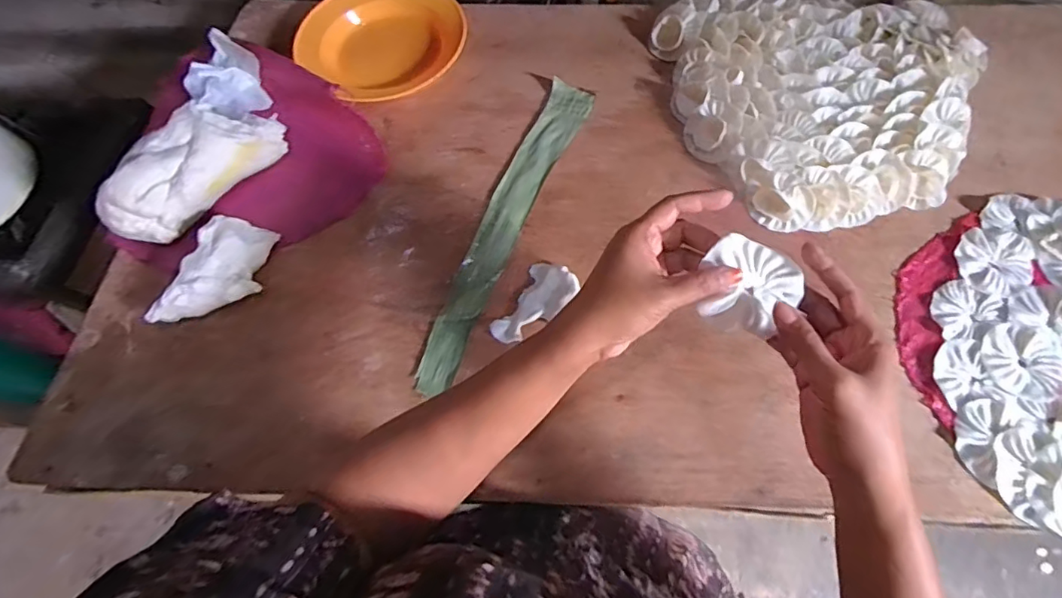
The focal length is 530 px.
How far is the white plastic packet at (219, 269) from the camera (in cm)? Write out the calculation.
Endpoints: (234, 217), (167, 323)
Physical size ≈ 13.4 cm
Apparent size = √((234 - 167)² + (323 - 217)²) = 125 px
Distance from the camera = focal length × physical size / apparent size = 530 × 13.4 / 125 = 56.8 cm
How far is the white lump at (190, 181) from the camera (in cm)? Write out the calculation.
Endpoints: (119, 237), (275, 117)
Physical size ≈ 22.4 cm
Apparent size = √((275 - 119)² + (237 - 117)²) = 197 px
Distance from the camera = focal length × physical size / apparent size = 530 × 22.4 / 197 = 60.3 cm
